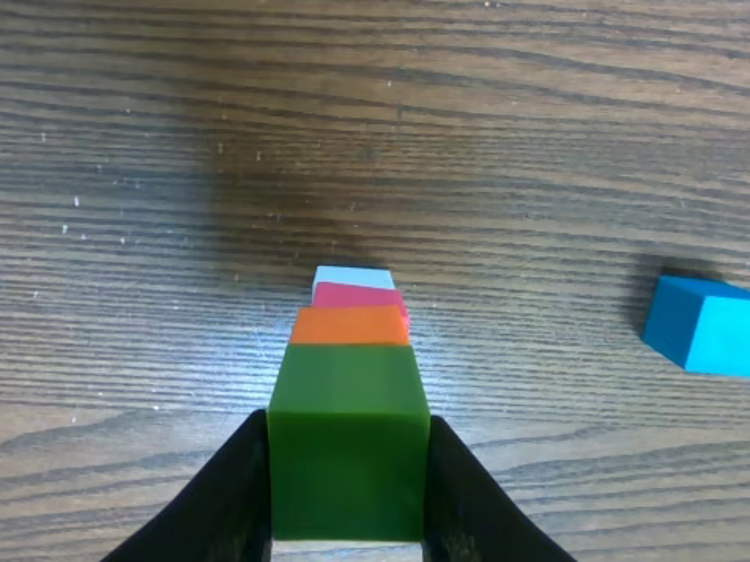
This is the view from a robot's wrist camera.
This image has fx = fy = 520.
If the image is covered over from the top downward, is the pale cube at (x=356, y=277) hidden before the green cube at (x=349, y=408)?

yes

If you pan a magnifier downward starting at the photo's top edge, which of the green cube at (x=349, y=408) or the pale cube at (x=356, y=277) does it pass over first?

the pale cube

Suppose the robot is aiming for the orange cube at (x=349, y=325) but is positioned above the blue cube at (x=712, y=325) by mistake. To fix this, should it move right or left?

left

Which direction word would guide someone correctly about where the green cube at (x=349, y=408) is relative to the blue cube at (x=712, y=325), right or left?

left

Under the rule 'ignore the green cube at (x=349, y=408) unless it is the farther of it and the pale cube at (x=356, y=277) from the lens', is the green cube at (x=349, y=408) ignored?

yes

Under the convention that brightness falls off with distance from the lens in a depth image, which object shows up more dimly, the pale cube at (x=356, y=277) or the green cube at (x=349, y=408)?

the pale cube

